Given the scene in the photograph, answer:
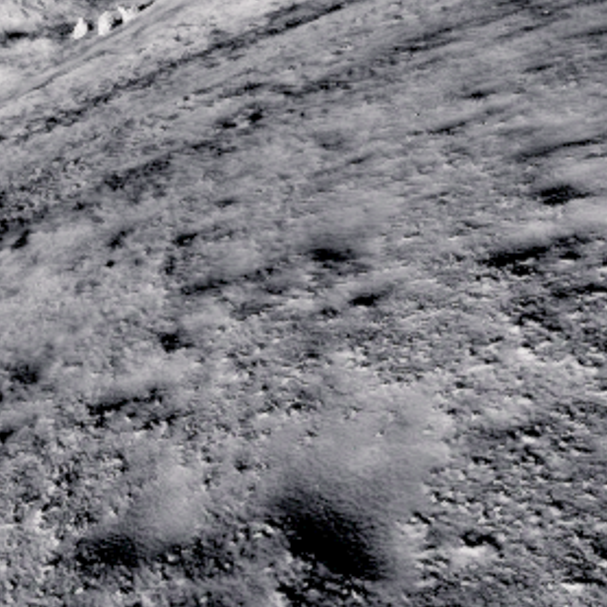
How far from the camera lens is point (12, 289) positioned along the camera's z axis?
40.4 feet

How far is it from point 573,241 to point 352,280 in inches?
83.3

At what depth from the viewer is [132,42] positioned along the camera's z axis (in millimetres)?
53489

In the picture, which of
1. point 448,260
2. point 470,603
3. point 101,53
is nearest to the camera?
point 470,603

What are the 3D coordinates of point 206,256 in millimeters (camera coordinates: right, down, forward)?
(-1286, -598, 9424)

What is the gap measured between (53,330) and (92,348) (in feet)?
4.76

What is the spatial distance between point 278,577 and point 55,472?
3.07 meters

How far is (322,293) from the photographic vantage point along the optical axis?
6990 millimetres

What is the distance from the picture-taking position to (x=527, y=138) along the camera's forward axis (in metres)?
8.08

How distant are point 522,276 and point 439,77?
718 centimetres

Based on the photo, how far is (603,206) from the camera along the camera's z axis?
6.05 m

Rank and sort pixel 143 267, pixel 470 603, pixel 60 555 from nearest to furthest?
1. pixel 470 603
2. pixel 60 555
3. pixel 143 267

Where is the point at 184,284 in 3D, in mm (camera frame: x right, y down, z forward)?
(-1489, -208, 8879)

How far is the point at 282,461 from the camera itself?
4972 millimetres

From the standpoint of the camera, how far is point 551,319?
501 cm

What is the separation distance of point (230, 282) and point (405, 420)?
3.98 m

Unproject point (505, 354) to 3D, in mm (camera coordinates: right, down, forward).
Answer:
(1435, 375, 4899)

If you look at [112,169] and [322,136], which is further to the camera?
[112,169]

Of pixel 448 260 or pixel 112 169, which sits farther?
pixel 112 169

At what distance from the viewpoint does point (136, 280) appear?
9838 mm

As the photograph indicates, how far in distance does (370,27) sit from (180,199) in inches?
365

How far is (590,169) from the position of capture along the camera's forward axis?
6750 millimetres

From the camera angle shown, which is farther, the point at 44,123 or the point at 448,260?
the point at 44,123
